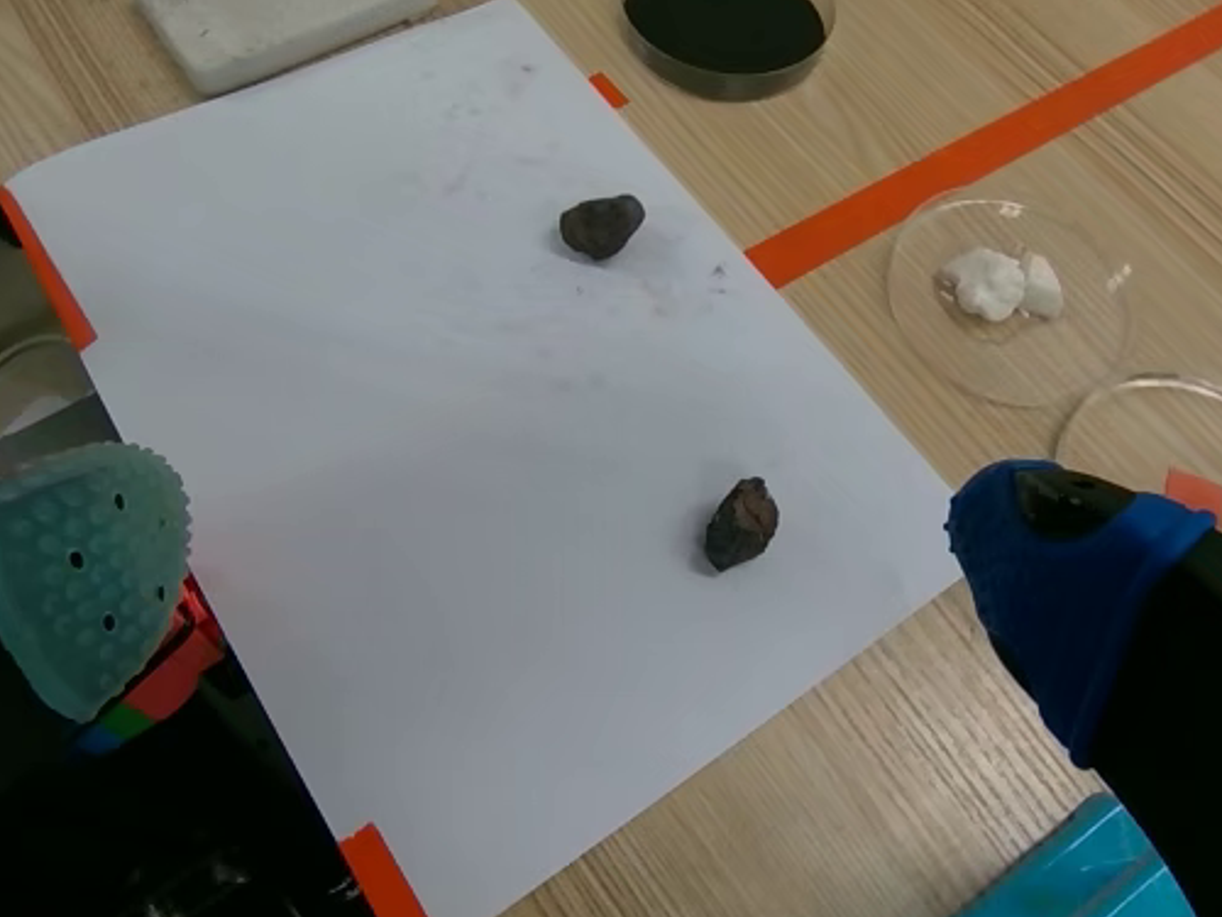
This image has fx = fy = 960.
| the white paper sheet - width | 20.6 centimetres |
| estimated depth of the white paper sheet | 30.2 centimetres |
